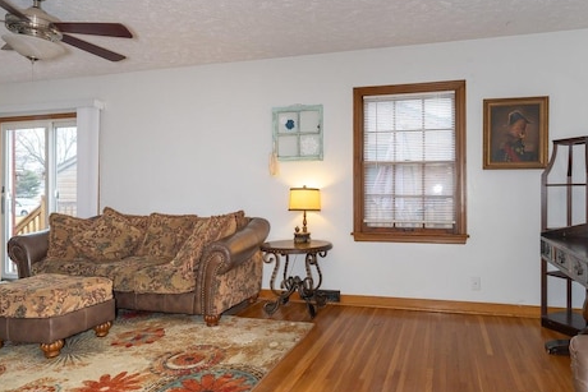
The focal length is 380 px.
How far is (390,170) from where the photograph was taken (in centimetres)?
373

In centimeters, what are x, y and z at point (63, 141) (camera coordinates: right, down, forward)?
(-296, -72, 523)

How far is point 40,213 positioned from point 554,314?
6106 mm

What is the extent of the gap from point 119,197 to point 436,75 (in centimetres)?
391

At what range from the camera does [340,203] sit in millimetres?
3867

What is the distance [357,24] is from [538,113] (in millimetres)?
1810

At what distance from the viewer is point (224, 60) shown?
4236mm

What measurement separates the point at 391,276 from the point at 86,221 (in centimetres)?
322

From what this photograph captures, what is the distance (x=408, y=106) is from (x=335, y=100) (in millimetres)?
748

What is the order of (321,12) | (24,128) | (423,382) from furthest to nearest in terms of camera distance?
(24,128)
(321,12)
(423,382)

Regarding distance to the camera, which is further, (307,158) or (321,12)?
(307,158)

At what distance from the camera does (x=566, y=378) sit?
211 cm

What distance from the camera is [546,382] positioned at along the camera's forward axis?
6.87 feet

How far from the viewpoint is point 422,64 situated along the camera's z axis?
3.56 metres

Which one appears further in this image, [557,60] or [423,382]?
[557,60]

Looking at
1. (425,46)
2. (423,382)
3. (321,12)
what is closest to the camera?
(423,382)

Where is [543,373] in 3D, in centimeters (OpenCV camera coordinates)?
(156, 111, 220)

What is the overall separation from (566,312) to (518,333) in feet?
1.86

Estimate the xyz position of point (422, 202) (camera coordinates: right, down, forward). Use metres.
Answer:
(1.28, 0.06, 3.62)

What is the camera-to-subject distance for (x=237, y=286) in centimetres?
362

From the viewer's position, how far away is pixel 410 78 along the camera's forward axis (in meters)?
3.60

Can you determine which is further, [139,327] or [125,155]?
[125,155]

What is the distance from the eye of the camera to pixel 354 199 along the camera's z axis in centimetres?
380
